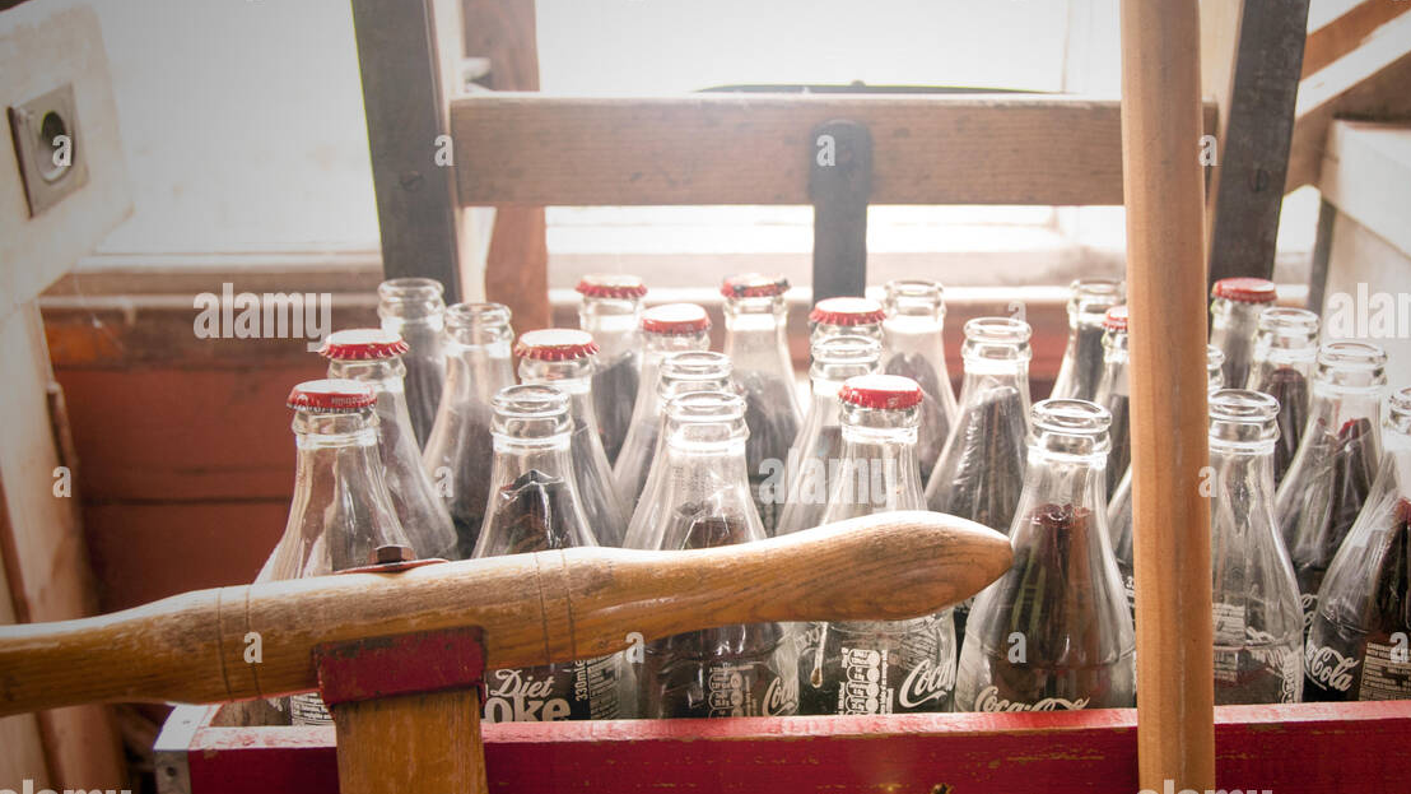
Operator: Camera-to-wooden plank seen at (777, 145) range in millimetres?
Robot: roughly 746 mm
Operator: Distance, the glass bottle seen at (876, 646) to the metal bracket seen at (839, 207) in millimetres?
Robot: roughly 249 mm
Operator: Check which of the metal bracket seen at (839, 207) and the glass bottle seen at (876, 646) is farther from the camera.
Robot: the metal bracket
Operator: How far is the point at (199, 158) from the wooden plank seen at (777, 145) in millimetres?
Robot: roughly 469 mm
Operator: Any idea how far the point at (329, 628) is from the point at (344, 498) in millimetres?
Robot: roughly 120 mm
